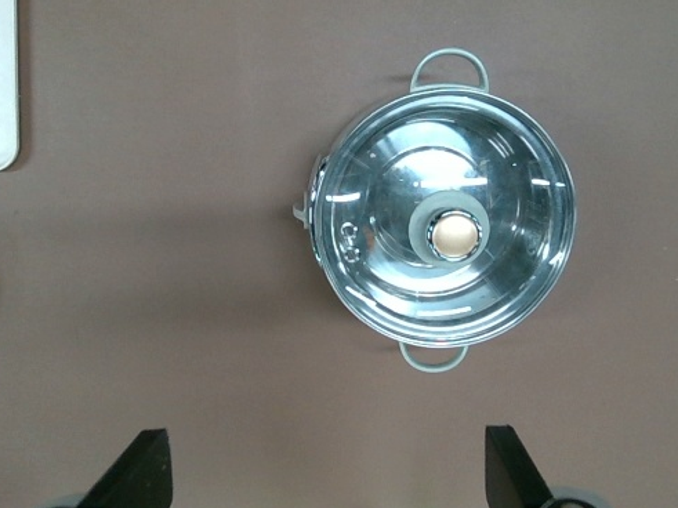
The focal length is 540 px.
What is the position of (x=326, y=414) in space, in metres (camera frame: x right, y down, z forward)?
(-0.015, 0.202, 0.678)

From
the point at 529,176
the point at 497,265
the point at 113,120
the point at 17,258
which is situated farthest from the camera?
the point at 17,258

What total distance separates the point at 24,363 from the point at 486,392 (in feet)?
1.88

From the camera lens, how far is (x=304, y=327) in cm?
65.4

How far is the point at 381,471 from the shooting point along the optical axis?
27.30 inches

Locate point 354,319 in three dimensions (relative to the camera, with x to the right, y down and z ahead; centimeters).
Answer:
(1.9, 7.9, 65.0)

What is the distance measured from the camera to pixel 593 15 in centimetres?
56.4

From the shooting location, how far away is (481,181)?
0.56m

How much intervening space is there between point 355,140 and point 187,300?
29.8cm

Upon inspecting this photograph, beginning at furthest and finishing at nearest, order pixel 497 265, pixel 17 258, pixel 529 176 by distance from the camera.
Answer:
pixel 17 258
pixel 497 265
pixel 529 176

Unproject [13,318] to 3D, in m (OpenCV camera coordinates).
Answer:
(-0.393, 0.077, 0.661)

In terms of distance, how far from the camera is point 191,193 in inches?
24.46

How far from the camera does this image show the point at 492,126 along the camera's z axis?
1.601 ft

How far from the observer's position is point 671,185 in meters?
0.60

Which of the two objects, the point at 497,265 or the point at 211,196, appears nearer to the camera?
the point at 497,265

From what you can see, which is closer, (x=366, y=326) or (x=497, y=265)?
(x=497, y=265)

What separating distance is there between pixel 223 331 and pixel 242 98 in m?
0.28

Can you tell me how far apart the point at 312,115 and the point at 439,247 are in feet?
0.80

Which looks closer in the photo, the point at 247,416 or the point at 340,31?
the point at 340,31

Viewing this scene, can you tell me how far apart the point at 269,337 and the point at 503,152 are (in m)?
0.35

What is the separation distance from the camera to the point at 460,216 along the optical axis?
0.44 meters

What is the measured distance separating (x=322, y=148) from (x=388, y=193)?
3.92 inches

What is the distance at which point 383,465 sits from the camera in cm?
69.2
